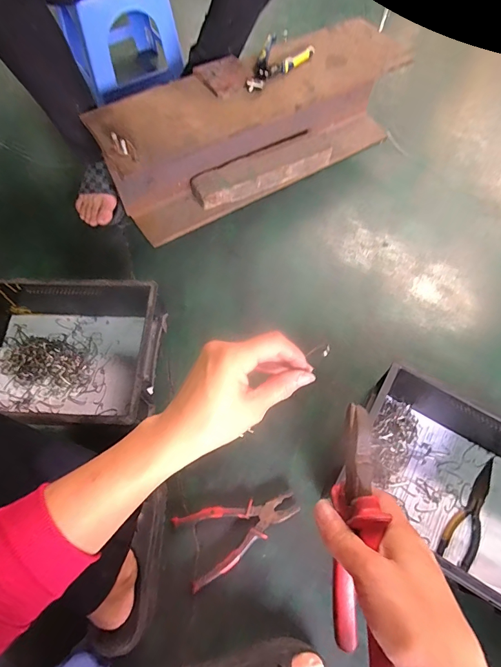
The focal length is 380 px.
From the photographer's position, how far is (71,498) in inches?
10.20

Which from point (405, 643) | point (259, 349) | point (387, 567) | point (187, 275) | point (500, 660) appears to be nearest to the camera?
point (405, 643)

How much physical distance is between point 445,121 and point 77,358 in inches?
44.55

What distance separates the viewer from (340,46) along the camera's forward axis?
84.0 cm

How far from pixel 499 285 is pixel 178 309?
0.69m

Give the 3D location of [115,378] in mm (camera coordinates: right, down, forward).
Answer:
(-253, 84, 705)

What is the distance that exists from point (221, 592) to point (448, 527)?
369 mm

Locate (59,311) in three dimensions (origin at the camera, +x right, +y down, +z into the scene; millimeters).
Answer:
(-380, -44, 750)

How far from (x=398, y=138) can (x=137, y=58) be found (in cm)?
84.1

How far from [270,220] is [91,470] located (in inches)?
28.98

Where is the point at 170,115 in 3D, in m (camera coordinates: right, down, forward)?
(-0.158, -0.433, 0.750)

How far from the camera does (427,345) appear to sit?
0.75m

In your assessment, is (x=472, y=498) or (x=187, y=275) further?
(x=187, y=275)

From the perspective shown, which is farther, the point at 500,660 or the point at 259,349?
the point at 500,660

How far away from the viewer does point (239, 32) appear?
2.684 ft

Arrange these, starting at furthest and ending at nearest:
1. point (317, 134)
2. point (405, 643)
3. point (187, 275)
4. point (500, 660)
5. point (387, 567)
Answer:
point (317, 134) → point (187, 275) → point (500, 660) → point (387, 567) → point (405, 643)

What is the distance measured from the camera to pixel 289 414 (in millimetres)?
670

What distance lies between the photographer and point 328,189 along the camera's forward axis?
94.2 cm

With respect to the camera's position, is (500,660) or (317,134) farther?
(317,134)

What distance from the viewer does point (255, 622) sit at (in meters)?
0.55

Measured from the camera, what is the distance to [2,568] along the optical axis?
242mm

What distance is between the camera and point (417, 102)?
108.6 centimetres

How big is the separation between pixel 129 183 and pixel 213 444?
696 millimetres
